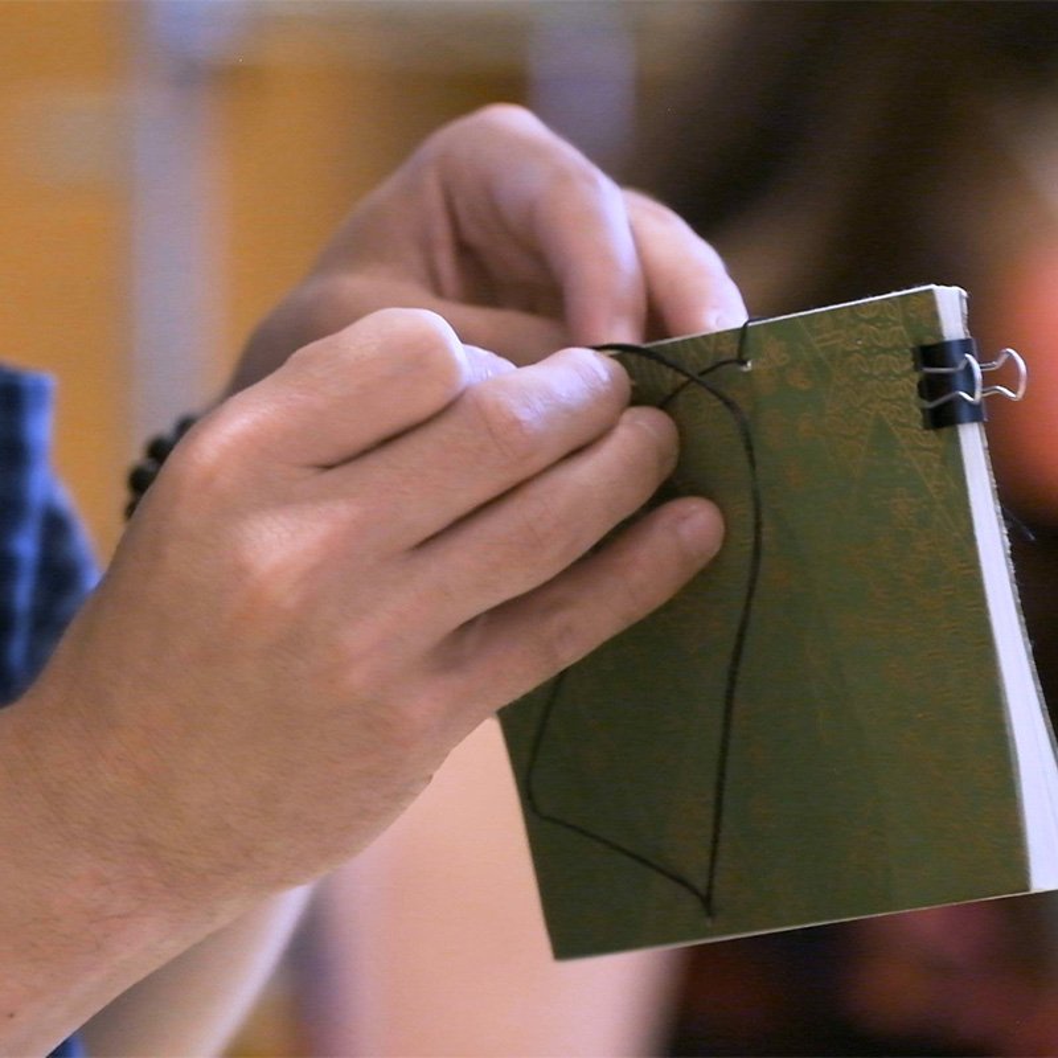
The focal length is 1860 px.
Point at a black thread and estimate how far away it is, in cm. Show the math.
Position in the image: (737, 643)
Edge pixels: (657, 870), (747, 320)
Span in pixels = √((747 − 657)² + (870 − 320)²) = 557 px
True span ≈ 11.9 cm
Distance = focal length × true span ÷ span in pixels = 1860 × 11.9 ÷ 557 = 39.7 cm
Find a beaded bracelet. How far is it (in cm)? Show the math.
Position in the image: (154, 462)
Edge pixels: (124, 516), (185, 415)
Span in pixels = √((185 − 124)² + (516 − 415)²) = 118 px
True span ≈ 3.2 cm
Distance = focal length × true span ÷ span in pixels = 1860 × 3.2 ÷ 118 = 50.4 cm
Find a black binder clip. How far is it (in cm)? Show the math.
Position in the image: (960, 381)
Edge pixels: (918, 390), (1026, 369)
Span in pixels = √((1026 − 918)² + (390 − 369)²) = 110 px
True span ≈ 2.1 cm
Distance = focal length × true span ÷ span in pixels = 1860 × 2.1 ÷ 110 = 35.5 cm
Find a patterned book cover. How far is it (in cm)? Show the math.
Position in the image: (787, 663)
Edge pixels: (713, 938), (888, 298)
Span in pixels = √((888 − 713)² + (938 − 298)²) = 663 px
True span ≈ 13.6 cm
Distance = focal length × true span ÷ span in pixels = 1860 × 13.6 ÷ 663 = 38.2 cm
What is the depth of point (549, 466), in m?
0.366
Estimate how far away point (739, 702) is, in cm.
39.4
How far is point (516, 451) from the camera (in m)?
0.356
